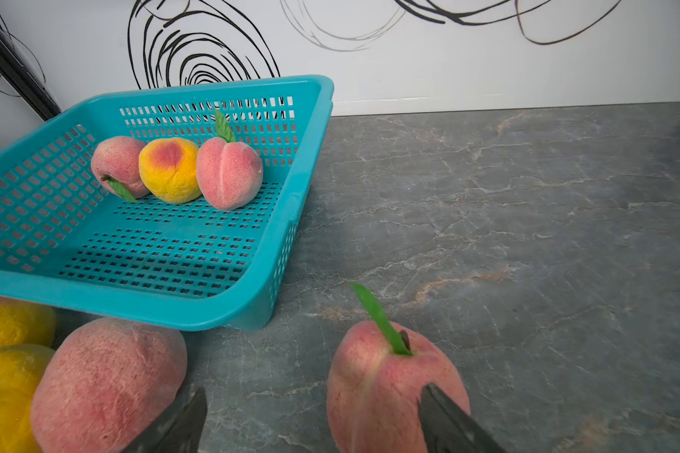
Query: Tell me if the tool tip is pointed at the pink peach seen at 228,162 with no more than 0.04 m of miss.
A. No
B. Yes
Result: A
Query: How should I move — left/right, up/down — so the gripper aims at the yellow peach seen at 168,156?
A. right: 0.165 m, then up: 0.025 m
B. left: 0.165 m, then up: 0.025 m
C. left: 0.165 m, then down: 0.025 m
D. right: 0.165 m, then down: 0.025 m
Result: B
Query: Along the gripper's axis, how far is the basket seen at 183,266 ahead of the jaws?
A. 0.236 m
B. 0.158 m
Result: B
Query: How far does the arm still need to advance before the fingertips are even with the pink peach seen at 228,162?
A. 0.201 m
B. 0.053 m
C. 0.129 m
D. 0.082 m
Result: A
Query: Is the basket seen at 183,266 to the gripper's left or to its right?
A. left
B. right
Result: A
